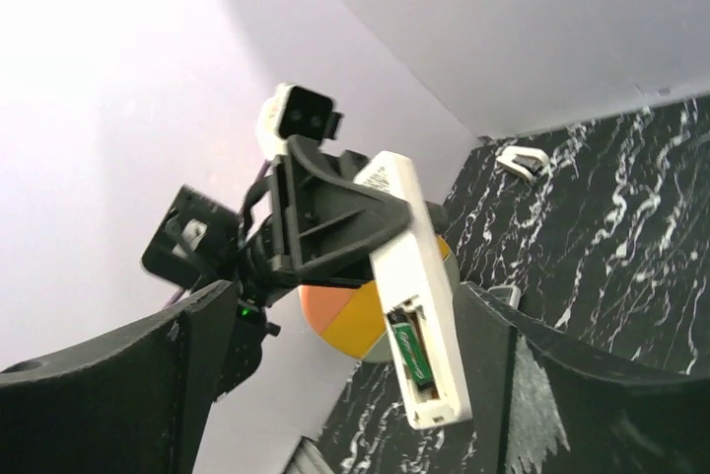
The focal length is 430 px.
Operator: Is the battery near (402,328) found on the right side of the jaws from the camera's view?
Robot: yes
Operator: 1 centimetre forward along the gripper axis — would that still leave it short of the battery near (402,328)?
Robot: yes
